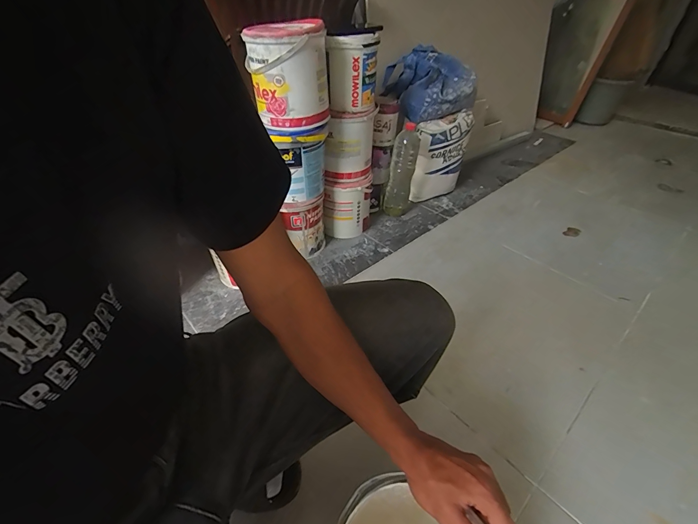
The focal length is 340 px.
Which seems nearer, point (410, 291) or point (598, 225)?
point (410, 291)

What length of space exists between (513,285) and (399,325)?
0.67m

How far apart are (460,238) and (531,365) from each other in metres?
0.49

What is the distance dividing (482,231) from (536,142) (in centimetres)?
100.3

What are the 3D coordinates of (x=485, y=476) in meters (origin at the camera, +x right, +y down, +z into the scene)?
(0.143, 0.224, 0.356)

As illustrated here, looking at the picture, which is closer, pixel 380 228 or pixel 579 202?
pixel 380 228

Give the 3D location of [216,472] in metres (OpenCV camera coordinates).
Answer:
(-0.129, 0.204, 0.331)

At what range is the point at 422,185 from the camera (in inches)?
50.30

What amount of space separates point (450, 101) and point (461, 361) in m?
0.84

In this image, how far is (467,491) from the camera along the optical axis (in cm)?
34.5

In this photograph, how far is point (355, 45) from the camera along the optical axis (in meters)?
0.82

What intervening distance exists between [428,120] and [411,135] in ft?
0.35

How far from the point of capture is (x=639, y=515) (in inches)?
22.81

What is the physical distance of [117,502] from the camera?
279mm

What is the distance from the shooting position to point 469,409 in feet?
2.19

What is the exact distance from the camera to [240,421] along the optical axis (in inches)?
13.84

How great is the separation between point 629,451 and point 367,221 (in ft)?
2.72

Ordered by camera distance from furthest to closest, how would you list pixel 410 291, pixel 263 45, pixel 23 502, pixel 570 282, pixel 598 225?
pixel 598 225 → pixel 570 282 → pixel 263 45 → pixel 410 291 → pixel 23 502

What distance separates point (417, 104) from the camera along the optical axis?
1.08 metres

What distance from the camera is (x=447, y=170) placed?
4.232 feet

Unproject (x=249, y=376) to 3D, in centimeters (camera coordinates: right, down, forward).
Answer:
(-10.4, 12.0, 35.7)

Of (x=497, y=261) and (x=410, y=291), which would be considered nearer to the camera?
(x=410, y=291)

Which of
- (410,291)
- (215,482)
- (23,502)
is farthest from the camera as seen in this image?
(410,291)
